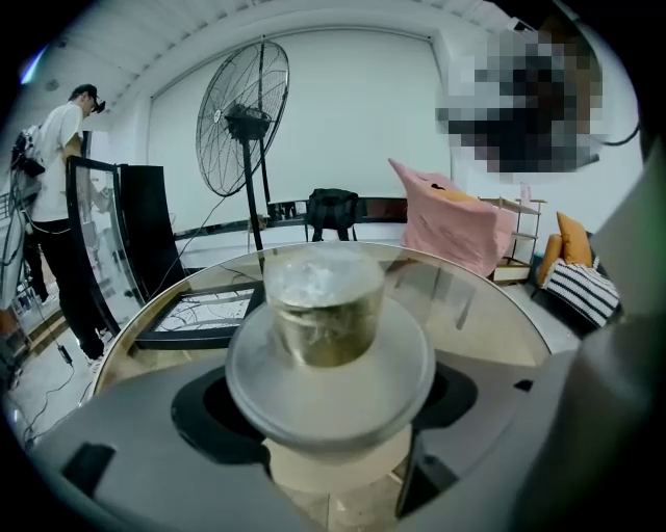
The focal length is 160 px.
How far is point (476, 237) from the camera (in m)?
0.55
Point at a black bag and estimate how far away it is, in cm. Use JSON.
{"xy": [331, 208], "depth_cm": 113.5}
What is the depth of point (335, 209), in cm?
113.3
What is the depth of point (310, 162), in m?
1.19
